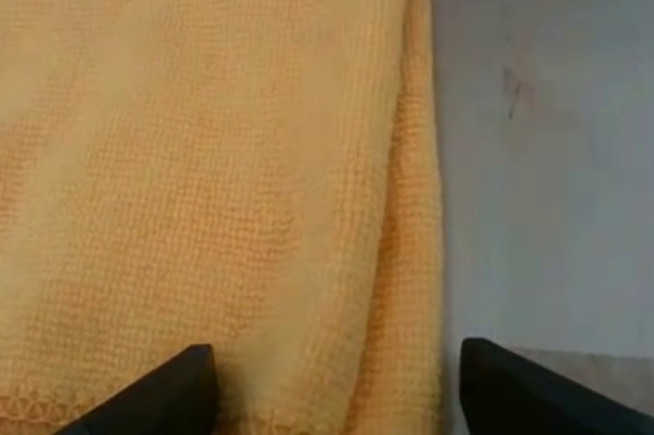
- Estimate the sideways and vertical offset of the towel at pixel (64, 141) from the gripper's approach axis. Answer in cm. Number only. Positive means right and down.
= (-6, -4)
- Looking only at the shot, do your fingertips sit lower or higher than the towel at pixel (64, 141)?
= lower
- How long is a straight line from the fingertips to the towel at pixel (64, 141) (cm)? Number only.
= 8
